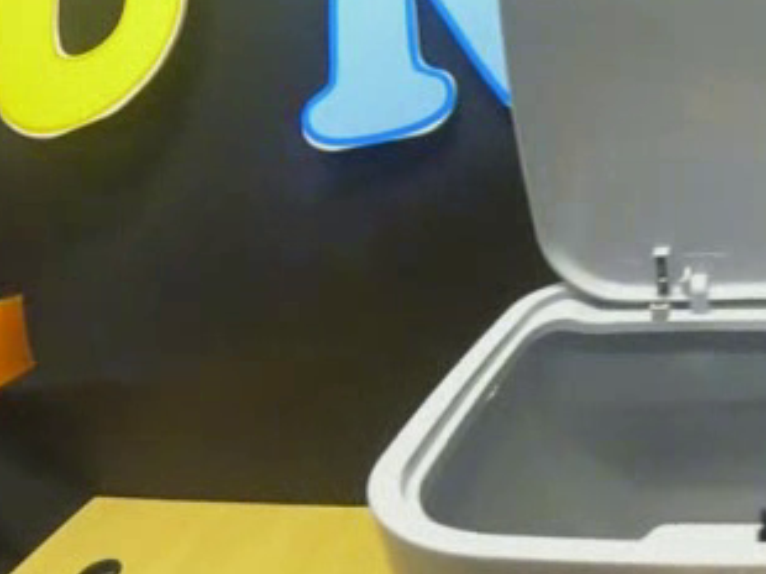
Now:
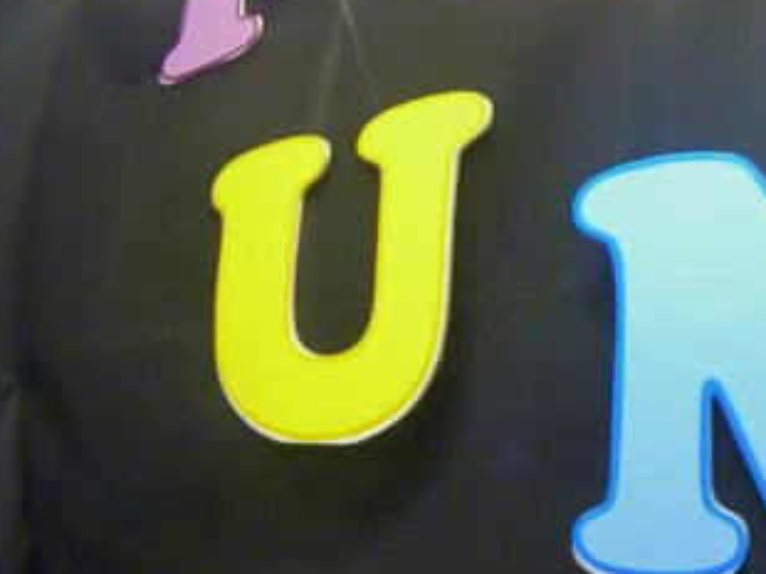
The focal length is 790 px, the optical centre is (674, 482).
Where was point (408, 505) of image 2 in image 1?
[166, 156]
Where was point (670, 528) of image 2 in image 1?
[387, 92]
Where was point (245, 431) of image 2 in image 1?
[18, 141]
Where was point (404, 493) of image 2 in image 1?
[161, 149]
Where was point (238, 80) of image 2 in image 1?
out of view
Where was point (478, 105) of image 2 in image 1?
out of view
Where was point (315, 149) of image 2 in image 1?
out of view
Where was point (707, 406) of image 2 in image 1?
out of view
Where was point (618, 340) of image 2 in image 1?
out of view
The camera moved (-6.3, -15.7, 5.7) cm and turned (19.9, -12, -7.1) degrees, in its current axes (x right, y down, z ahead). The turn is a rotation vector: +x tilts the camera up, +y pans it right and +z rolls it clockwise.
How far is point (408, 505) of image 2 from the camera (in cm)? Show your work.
Same point in image 1: (166, 156)
Lens distortion: too large to triangulate
Estimated depth ≈ 58.1 cm
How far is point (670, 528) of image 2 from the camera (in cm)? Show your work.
Same point in image 1: (387, 92)
Lens distortion: too large to triangulate
Estimated depth ≈ 50.5 cm
